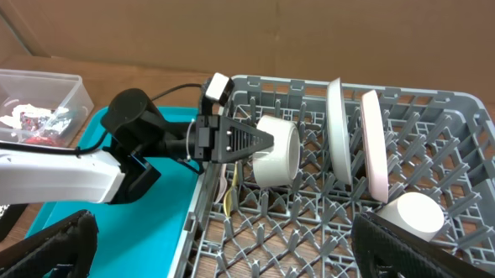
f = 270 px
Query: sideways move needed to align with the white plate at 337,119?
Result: Should be 162mm right.
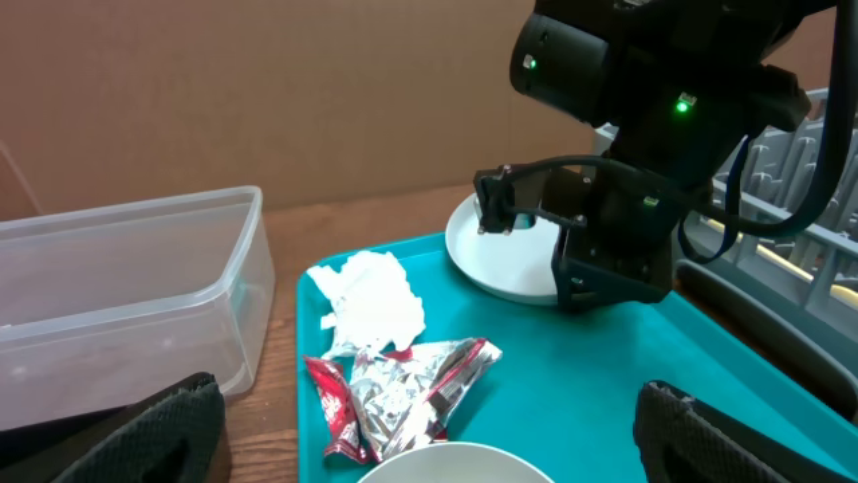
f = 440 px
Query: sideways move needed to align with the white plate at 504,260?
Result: Should be 73mm right.
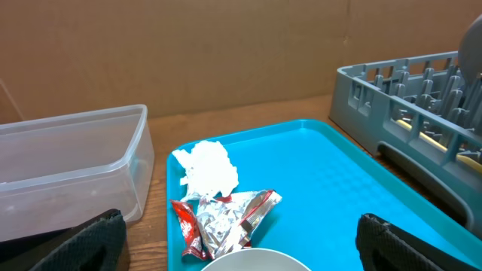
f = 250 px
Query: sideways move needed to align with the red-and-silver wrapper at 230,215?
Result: Should be 13mm left.
